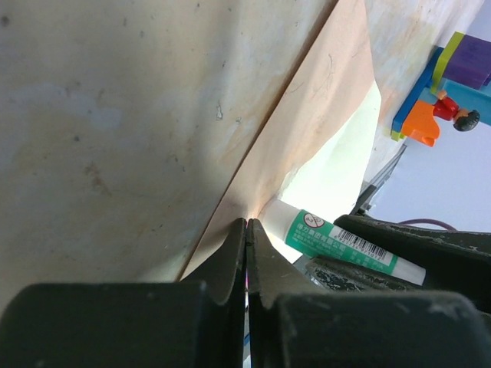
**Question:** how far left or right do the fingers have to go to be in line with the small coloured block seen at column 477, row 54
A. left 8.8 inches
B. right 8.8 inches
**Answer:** B

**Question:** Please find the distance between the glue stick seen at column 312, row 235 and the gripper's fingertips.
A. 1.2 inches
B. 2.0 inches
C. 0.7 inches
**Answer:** A

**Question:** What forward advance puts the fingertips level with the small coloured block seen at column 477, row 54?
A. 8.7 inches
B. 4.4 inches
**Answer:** A

